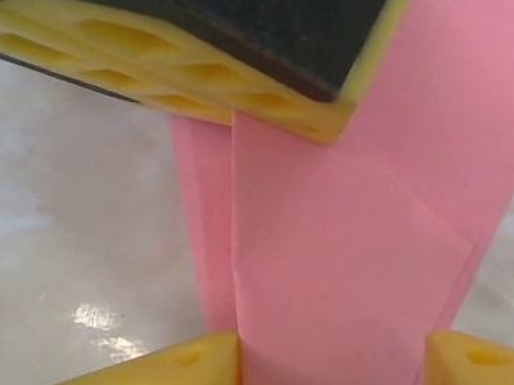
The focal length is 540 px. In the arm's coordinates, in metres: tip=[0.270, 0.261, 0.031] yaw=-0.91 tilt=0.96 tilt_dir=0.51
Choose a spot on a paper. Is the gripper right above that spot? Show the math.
Paper: at (362, 236)
Where the gripper would land: (318, 369)
Gap right in the picture ≈ 0.011 m
Gap up in the picture ≈ 0.030 m
Picture right, in the arm's axes = (cos(yaw), sin(yaw)) = (cos(-0.91), sin(-0.91)) = (0.614, -0.790)
Picture up, in the arm's axes = (-sin(yaw), cos(yaw)) = (0.790, 0.614)
Move = gap right × picture right + gap up × picture up = 0.011 × (0.614, -0.790) + 0.030 × (0.790, 0.614) = (0.030, 0.010) m
New position = tip + move = (0.270, 0.261) + (0.030, 0.010) = (0.300, 0.271) m
Length of the move = √(0.030² + 0.010²) = 0.032 m
Lined up (within 0.02 m)? 0.032 ≥ 0.02, so no
